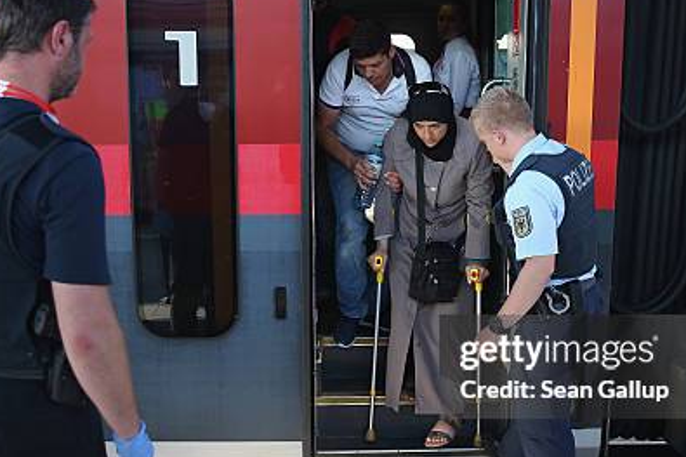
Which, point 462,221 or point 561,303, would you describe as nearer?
point 561,303

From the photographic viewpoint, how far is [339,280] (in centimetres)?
438

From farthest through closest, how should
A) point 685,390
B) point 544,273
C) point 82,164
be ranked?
point 685,390 > point 544,273 > point 82,164

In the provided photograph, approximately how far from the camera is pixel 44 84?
1891 mm

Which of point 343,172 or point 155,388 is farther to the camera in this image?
point 343,172

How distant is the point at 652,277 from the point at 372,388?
1328 millimetres

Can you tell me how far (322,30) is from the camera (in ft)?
16.9

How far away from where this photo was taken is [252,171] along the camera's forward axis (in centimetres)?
338

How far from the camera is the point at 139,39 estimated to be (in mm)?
3340

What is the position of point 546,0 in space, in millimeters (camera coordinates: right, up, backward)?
(766, 857, -3369)

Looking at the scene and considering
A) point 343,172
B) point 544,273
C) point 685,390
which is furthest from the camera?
point 343,172

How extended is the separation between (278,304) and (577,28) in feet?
5.09

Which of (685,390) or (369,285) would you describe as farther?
(369,285)

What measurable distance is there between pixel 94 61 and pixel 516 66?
5.84 ft

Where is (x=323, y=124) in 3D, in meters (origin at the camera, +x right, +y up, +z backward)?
(-0.09, 0.51, -4.36)

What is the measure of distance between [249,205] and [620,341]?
5.52 feet

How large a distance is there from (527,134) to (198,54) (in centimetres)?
125

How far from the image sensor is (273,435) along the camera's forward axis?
3510 millimetres

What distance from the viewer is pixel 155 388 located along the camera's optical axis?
11.4 ft

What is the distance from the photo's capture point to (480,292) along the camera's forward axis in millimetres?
4013

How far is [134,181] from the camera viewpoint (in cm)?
339

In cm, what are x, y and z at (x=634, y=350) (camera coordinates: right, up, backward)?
(125, -52, -380)

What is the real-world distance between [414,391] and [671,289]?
1295mm
